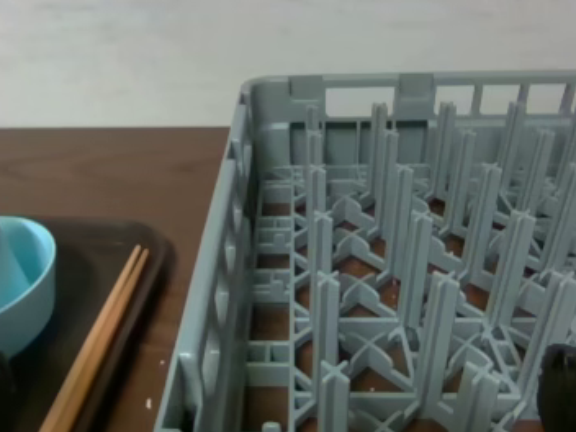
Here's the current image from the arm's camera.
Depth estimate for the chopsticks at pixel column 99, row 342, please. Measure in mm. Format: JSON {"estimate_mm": 322}
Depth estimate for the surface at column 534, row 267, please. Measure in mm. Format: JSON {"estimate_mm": 370}
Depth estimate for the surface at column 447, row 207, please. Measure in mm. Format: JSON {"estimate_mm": 427}
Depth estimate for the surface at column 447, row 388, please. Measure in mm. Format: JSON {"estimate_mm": 290}
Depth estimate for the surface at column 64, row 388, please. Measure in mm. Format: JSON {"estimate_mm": 294}
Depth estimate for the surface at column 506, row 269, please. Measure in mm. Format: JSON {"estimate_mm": 304}
